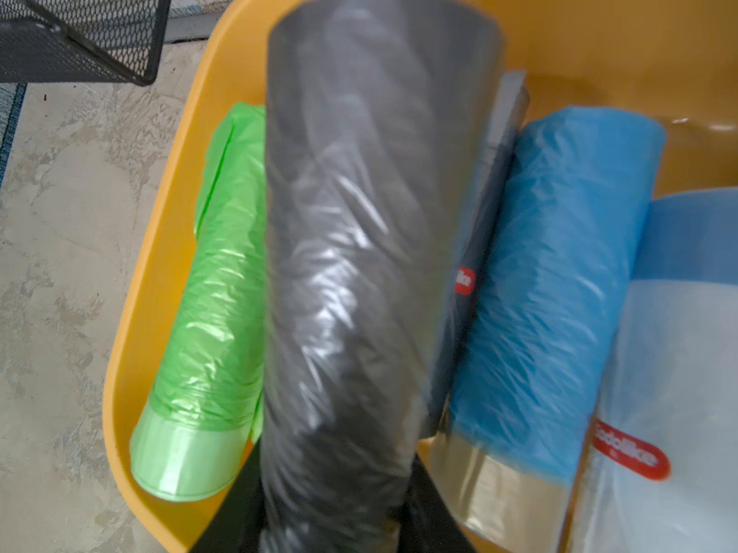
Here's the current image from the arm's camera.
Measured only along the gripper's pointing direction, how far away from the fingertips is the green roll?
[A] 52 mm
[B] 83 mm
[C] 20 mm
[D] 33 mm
C
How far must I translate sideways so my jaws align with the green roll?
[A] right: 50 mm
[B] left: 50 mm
B
